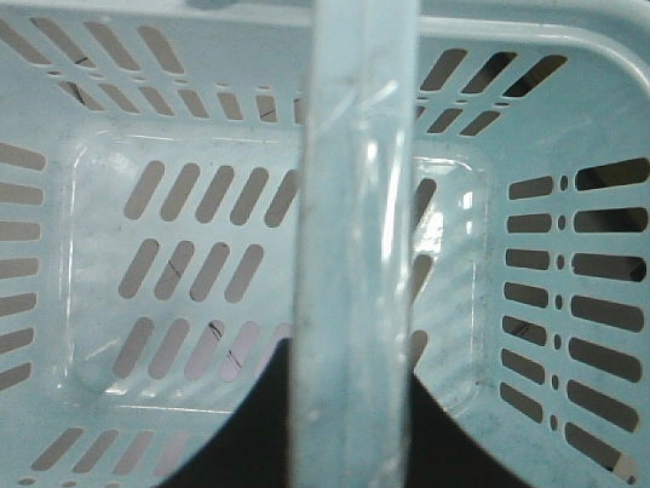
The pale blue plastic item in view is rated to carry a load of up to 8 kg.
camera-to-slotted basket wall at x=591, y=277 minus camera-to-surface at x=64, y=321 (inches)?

-3.5 inches

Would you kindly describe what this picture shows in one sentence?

A pale blue plastic basket with slotted sides and floor is seen from above, with a blurry light blue vertical bar in front of it and dark blurred shapes at the bottom edge.

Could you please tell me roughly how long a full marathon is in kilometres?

About 42 kilometres

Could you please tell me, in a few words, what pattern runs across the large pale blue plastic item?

Rows of elongated, rounded slots

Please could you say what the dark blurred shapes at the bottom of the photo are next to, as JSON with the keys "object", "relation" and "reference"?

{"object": "dark blurred shapes", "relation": "next to", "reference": "blurry light blue vertical bar"}

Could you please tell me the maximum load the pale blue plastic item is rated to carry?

It is rated to carry up to 8 kg.

